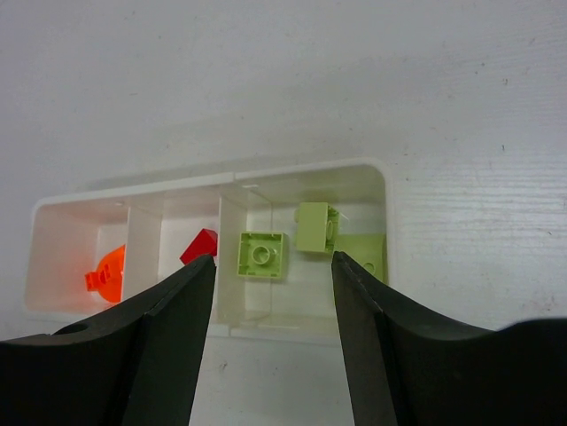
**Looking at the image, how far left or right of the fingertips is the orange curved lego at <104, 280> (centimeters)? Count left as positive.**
15.5

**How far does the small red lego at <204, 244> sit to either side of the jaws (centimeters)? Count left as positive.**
5.6

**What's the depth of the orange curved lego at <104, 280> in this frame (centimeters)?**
31.1

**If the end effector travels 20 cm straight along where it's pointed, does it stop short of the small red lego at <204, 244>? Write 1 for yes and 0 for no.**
0

